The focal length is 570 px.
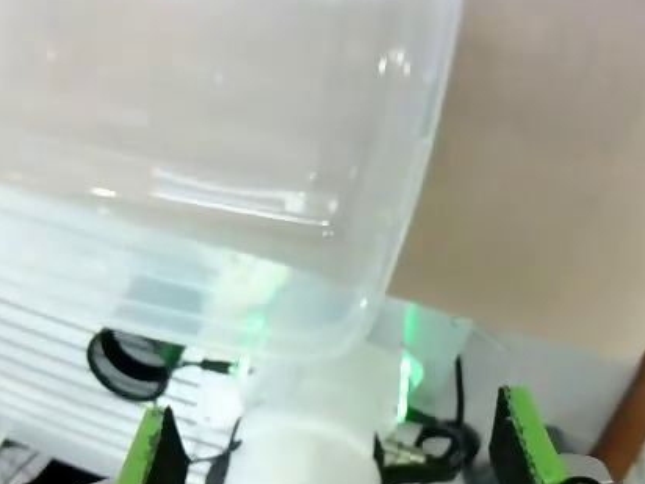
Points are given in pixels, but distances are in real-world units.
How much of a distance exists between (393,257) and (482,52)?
13.6 centimetres

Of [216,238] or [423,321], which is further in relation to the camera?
[423,321]

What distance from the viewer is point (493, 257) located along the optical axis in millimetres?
345

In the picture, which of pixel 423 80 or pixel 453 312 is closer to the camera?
pixel 423 80

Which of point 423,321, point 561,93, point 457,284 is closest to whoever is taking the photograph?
point 561,93

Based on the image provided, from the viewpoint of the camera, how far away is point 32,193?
37.0 cm

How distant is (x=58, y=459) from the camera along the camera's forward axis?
28.42 inches

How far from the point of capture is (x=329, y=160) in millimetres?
329

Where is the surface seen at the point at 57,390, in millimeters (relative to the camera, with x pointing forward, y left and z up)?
(653, 339, -185)

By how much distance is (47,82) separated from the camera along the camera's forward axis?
329 millimetres

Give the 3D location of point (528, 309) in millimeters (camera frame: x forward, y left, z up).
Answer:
(358, -136, -43)

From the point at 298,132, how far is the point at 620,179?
195 mm

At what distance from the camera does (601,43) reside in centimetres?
27.7

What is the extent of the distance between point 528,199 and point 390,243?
89 mm

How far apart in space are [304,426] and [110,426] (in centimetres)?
40.6

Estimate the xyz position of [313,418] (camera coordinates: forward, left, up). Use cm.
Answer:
(38.4, 0.6, -12.3)

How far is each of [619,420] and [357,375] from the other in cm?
135.9

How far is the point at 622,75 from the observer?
0.28m

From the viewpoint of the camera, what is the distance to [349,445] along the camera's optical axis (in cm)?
37.5

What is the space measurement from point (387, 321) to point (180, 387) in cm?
24.0

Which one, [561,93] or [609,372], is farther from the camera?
[609,372]

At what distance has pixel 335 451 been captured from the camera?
0.36 metres

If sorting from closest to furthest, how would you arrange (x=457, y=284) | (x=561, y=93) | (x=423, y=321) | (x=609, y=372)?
(x=561, y=93) → (x=457, y=284) → (x=423, y=321) → (x=609, y=372)
